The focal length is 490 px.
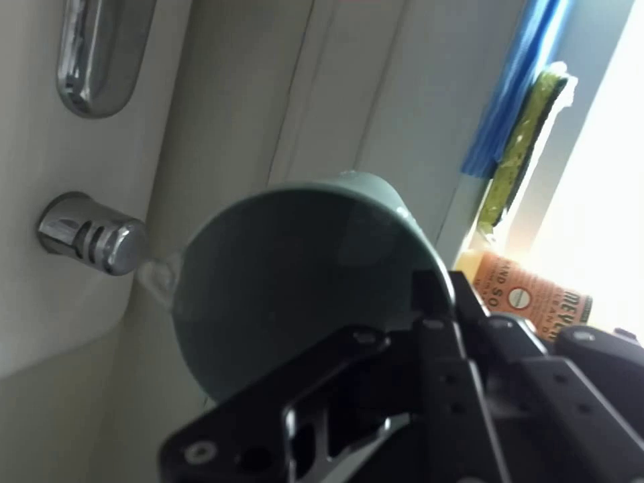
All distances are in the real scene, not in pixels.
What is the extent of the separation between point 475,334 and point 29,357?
348 millimetres

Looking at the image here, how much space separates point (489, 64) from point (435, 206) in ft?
0.341

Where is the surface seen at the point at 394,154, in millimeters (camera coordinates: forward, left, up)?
(371, -55, 66)

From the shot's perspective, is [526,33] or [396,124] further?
[396,124]

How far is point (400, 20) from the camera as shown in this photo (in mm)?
358

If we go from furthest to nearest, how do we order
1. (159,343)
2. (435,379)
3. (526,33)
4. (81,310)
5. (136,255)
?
(159,343)
(81,310)
(136,255)
(526,33)
(435,379)

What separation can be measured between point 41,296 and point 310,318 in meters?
0.244

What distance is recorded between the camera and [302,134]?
404mm

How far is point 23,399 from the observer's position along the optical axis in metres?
0.380

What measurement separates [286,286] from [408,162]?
196 millimetres

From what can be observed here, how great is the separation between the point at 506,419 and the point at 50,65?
32.5 cm

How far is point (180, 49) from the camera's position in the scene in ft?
1.298

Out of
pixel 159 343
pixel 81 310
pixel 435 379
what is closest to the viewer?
pixel 435 379

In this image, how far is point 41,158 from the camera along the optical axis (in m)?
0.325

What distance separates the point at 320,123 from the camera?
397 millimetres

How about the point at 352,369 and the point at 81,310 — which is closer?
the point at 352,369

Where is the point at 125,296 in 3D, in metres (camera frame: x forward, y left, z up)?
(0.439, 0.170, -0.048)

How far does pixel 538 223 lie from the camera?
1.408 ft

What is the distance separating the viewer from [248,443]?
0.087 meters

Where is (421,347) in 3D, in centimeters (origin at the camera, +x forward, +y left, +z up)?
(11.0, -2.3, -2.4)

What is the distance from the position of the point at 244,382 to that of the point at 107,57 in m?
0.254

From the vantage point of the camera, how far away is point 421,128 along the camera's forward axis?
0.358m

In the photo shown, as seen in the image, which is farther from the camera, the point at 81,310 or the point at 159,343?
the point at 159,343
